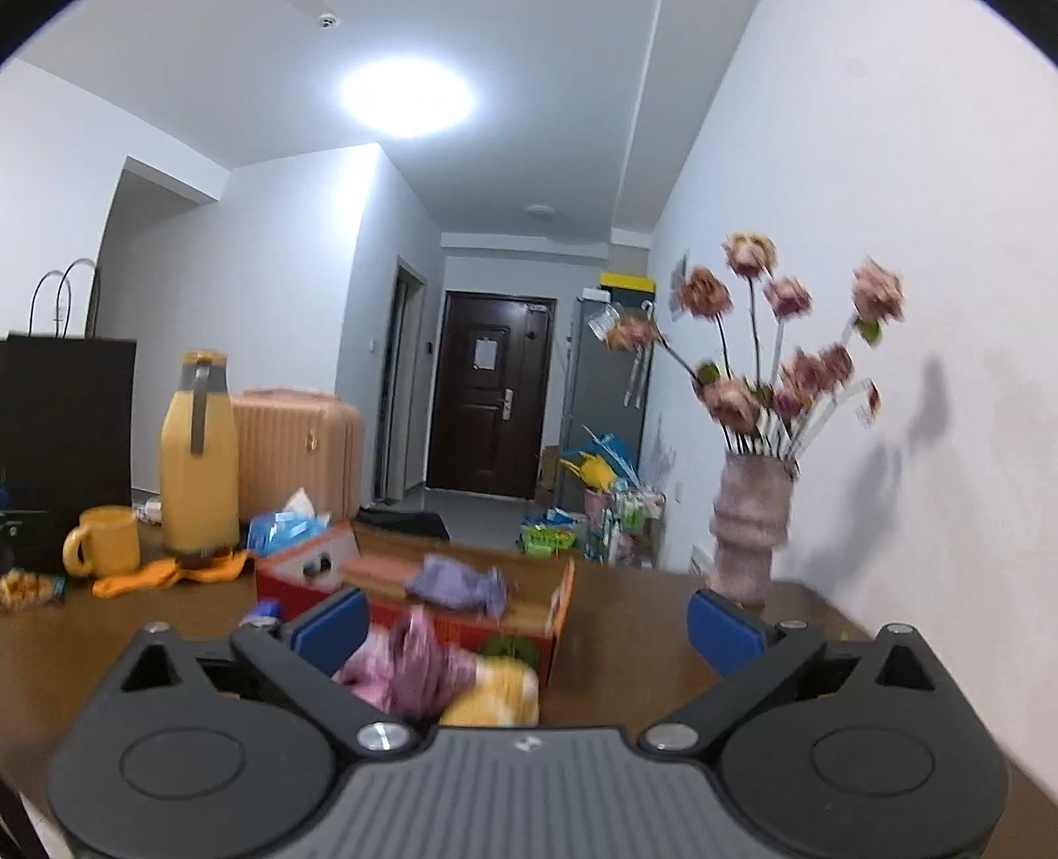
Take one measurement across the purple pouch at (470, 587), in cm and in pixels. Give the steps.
True size ≈ 11.5 cm
Edge pixels: (416, 576), (506, 595)
Size in pixels = √((506 - 416)² + (595 - 576)²) = 92 px
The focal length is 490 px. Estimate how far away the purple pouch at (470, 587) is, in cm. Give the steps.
Depth = focal length · true size / size in pixels = 490 · 11.5 / 92 = 61.2 cm
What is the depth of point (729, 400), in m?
0.57
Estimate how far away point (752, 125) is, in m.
1.19
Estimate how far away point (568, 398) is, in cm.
325.2
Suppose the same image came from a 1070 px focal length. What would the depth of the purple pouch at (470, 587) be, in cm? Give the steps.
Depth = focal length · true size / size in pixels = 1070 · 11.5 / 92 = 133.8 cm
